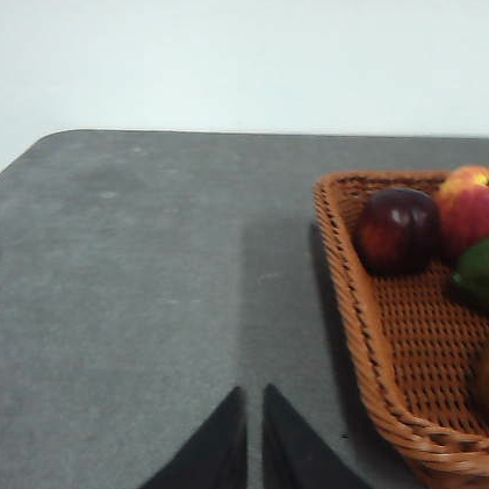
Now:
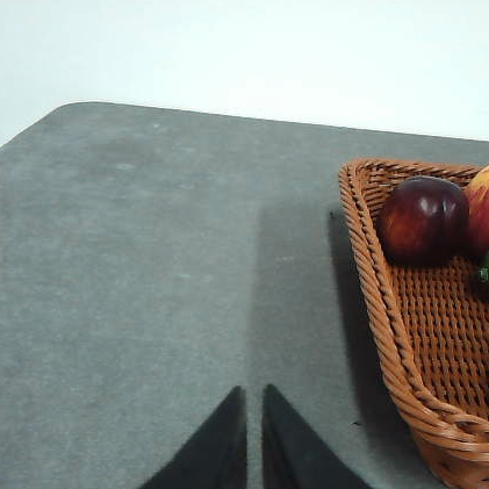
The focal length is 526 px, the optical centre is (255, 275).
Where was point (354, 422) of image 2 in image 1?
[342, 435]
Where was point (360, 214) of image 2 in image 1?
[335, 231]
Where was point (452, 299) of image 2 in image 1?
[431, 304]
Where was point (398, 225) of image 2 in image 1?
[374, 237]
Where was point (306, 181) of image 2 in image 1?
[286, 195]
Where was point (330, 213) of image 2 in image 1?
[311, 225]
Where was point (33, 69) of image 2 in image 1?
[13, 102]
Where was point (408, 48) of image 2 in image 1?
[377, 55]
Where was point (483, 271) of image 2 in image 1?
[457, 276]
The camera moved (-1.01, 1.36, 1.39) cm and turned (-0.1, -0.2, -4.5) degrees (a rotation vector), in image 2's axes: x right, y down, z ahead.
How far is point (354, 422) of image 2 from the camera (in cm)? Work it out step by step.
In image 1: (342, 435)
Lens distortion: small
Without the rotation = (342, 435) rotated by (0.1, 0.2, 4.5) degrees = (331, 440)
Disparity in x = 331 − 354 = -23 px
Pixels from centre = 331 − 255 = 76 px
Depth = (focal length × move right − pixels from centre × move ahead) / disparity = (526 × (-1.01) − 76 × 1.39) / (-23) = (-531.26 − 105.64) / (-23) = -636.9 / (-23) = 27.7 cm
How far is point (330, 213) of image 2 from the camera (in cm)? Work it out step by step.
In image 1: (311, 225)
Lens distortion: small
Without the rotation = (311, 225) rotated by (0.1, 0.2, 4.5) degrees = (317, 229)
Disparity in y = 229 − 213 = 16 px
Pixels from centre = 229 − 275 = -46 px
Depth = (focal length × move down − pixels from centre × move ahead) / disparity = (526 × 1.36 − (-46) × 1.39) / 16 = (715.36 − (-63.94)) / 16 = 779.3 / 16 = 48.7 cm
